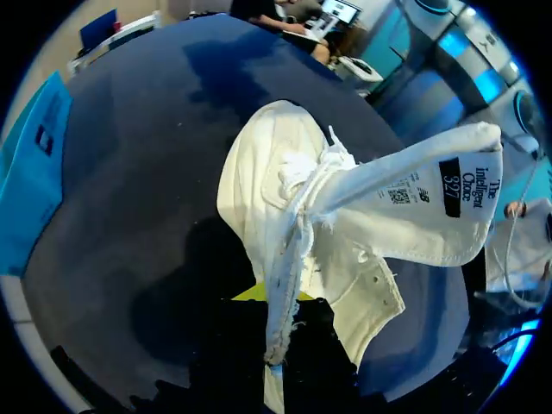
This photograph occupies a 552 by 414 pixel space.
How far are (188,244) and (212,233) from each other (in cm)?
3.1

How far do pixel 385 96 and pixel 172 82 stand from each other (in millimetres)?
767

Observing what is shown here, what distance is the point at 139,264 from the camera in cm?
16.2

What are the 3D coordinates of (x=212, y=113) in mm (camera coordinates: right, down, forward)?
(-93, -149, 237)

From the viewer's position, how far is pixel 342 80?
0.35 metres

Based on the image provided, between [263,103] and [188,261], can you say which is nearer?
[188,261]

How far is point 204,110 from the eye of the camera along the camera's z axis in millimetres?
236

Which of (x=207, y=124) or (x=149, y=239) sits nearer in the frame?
(x=149, y=239)

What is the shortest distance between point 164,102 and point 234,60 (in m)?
0.19

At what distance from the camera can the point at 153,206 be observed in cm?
18.4

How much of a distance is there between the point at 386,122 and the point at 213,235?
0.74m

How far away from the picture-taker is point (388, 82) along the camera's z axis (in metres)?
0.53

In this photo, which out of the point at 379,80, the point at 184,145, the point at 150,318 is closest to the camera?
the point at 150,318

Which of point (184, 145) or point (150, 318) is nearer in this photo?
point (150, 318)

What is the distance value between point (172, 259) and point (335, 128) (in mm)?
314

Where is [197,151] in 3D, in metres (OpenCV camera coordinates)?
(-0.100, -0.079, 0.215)

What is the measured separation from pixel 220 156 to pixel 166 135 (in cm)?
9.3

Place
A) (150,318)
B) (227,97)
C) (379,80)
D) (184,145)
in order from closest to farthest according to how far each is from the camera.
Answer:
(150,318)
(184,145)
(227,97)
(379,80)

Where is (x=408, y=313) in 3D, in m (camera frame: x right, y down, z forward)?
(0.239, 0.182, 0.220)

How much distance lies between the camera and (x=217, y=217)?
199 millimetres

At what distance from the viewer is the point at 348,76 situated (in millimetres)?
1111

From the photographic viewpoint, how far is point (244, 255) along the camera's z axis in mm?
195

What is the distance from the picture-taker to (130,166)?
187mm
